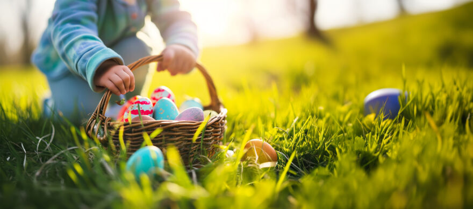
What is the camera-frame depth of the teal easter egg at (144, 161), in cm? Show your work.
Edge pixels: (126, 163), (164, 163)
True size across the view ≈ 4.5 cm
Apparent size = 164 - 126 = 38 px
Focal length ≈ 610 px
Depth = focal length × true size / apparent size = 610 × 4.5 / 38 = 72.2 cm
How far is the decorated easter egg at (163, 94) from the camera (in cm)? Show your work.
Edge pixels: (149, 97), (174, 97)
True size across the view ≈ 3.9 cm
Apparent size = 174 - 149 = 25 px
Depth = focal length × true size / apparent size = 610 × 3.9 / 25 = 95.2 cm
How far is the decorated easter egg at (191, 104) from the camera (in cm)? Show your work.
Edge pixels: (179, 108), (202, 106)
True size across the view ≈ 3.6 cm
Apparent size = √((202 - 179)² + (108 - 106)²) = 23 px
Depth = focal length × true size / apparent size = 610 × 3.6 / 23 = 95.5 cm
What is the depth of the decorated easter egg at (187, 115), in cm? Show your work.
Edge pixels: (175, 117), (204, 118)
True size across the view ≈ 3.9 cm
Apparent size = √((204 - 175)² + (118 - 117)²) = 29 px
Depth = focal length × true size / apparent size = 610 × 3.9 / 29 = 82.0 cm
